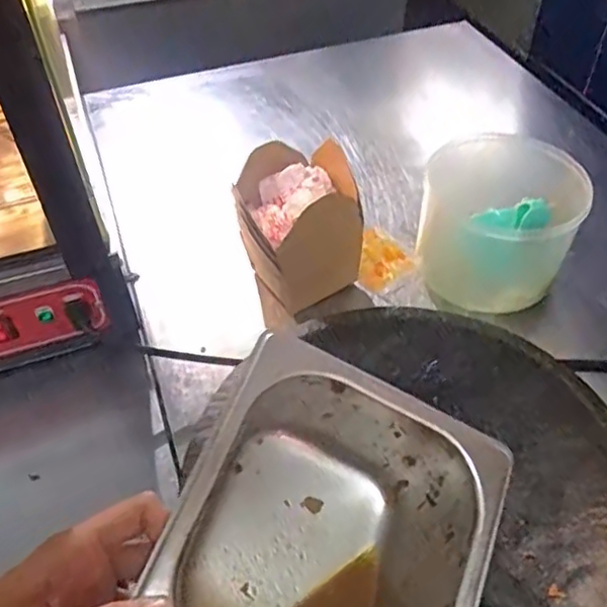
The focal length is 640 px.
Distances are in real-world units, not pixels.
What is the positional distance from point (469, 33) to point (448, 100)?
0.401 feet

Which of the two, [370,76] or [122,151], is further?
[370,76]

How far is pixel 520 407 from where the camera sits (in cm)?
54.4

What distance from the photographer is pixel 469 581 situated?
33.3 cm

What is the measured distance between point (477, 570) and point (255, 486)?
14.8cm

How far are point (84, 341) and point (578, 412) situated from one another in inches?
18.40

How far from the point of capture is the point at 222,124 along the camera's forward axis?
1.06 metres

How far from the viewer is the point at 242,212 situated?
67.4cm

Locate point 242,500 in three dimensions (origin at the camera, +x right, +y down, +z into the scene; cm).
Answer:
(-3.9, 12.6, 41.1)

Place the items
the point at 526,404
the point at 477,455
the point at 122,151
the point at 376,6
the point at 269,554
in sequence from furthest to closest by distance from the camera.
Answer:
the point at 376,6, the point at 122,151, the point at 526,404, the point at 269,554, the point at 477,455

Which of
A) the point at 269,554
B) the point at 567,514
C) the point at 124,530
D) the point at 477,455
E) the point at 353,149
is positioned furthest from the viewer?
the point at 353,149

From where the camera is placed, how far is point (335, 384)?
35.5 cm

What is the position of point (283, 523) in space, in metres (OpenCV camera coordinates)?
(-0.013, 0.142, 0.415)

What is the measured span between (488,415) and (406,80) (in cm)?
80.0

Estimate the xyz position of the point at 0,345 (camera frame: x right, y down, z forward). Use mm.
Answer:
(-290, 40, 614)

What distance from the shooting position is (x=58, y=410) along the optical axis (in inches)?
27.71

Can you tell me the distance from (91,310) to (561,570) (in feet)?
1.51

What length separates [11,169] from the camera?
667mm

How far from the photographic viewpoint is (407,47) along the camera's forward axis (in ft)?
3.74

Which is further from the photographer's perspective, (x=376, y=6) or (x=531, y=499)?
(x=376, y=6)

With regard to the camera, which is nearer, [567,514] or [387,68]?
[567,514]

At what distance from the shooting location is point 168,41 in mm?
1234

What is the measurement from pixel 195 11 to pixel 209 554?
1.06 meters
